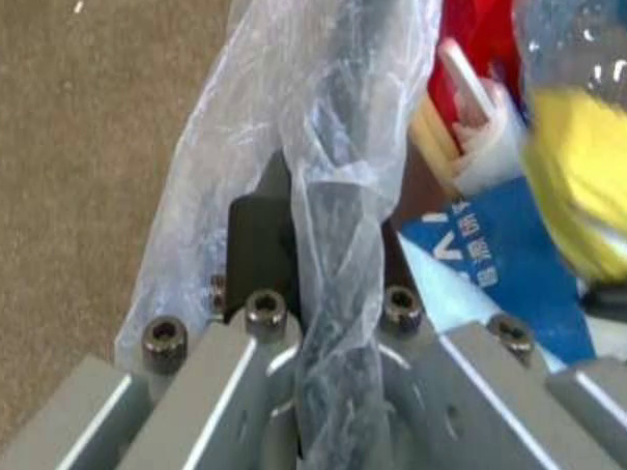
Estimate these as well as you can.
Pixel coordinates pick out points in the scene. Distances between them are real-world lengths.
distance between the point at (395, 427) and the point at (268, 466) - 25 millimeters.
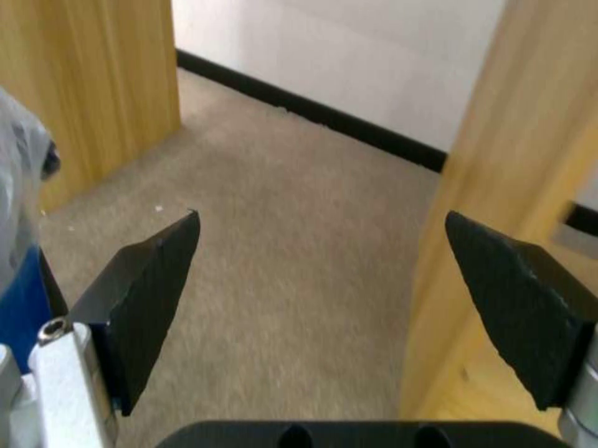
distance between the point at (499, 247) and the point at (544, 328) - 22 millimeters.
